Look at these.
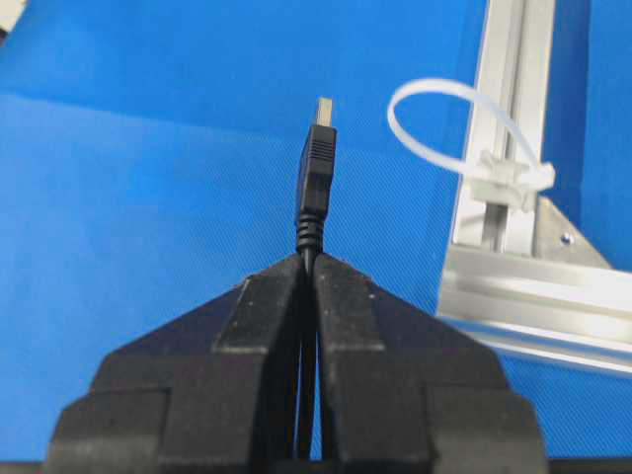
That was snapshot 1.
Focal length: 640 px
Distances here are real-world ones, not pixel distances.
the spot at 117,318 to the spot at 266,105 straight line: 124 millimetres
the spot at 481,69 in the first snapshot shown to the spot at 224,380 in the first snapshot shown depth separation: 205 millimetres
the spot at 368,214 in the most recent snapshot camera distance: 278 millimetres
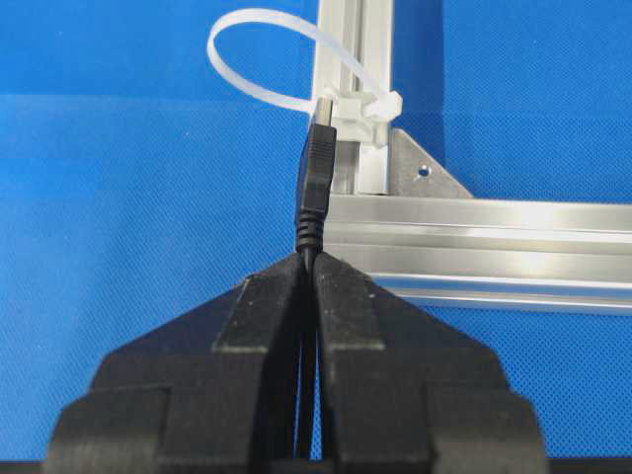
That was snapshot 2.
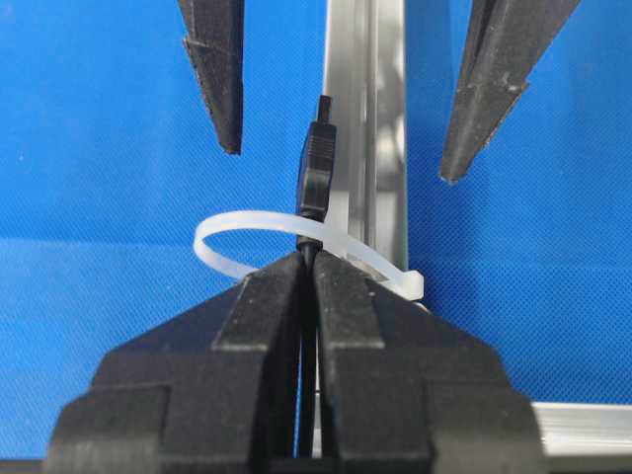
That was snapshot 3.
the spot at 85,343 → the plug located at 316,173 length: 110 millimetres
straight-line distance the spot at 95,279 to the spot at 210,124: 76 millimetres
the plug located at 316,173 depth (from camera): 168 millimetres
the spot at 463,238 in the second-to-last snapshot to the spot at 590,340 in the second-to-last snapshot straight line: 57 millimetres
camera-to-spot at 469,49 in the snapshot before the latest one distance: 274 millimetres
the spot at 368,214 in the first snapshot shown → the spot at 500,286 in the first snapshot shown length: 71 millimetres
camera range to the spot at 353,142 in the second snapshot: 228 millimetres
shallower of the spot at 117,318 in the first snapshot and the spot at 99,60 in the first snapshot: the spot at 117,318 in the first snapshot
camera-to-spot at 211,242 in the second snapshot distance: 244 millimetres
